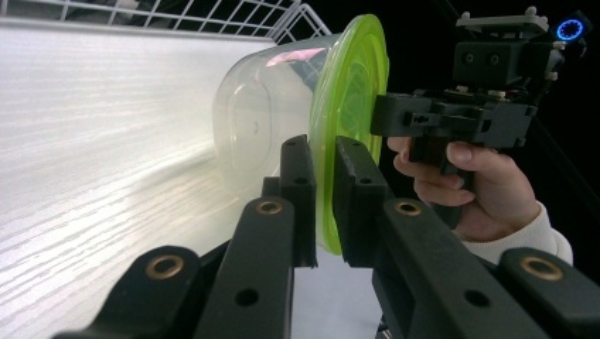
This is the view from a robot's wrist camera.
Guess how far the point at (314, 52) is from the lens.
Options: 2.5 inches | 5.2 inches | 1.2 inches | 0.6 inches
5.2 inches
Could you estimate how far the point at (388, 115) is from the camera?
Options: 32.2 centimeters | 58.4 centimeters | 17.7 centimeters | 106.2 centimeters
17.7 centimeters
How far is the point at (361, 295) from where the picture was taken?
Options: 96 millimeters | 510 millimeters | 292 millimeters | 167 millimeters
510 millimeters
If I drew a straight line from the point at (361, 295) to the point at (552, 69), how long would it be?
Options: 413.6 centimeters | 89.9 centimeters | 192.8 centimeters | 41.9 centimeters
41.9 centimeters
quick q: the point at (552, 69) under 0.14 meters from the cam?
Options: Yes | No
No
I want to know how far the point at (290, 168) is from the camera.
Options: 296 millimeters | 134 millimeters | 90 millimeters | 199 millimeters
90 millimeters
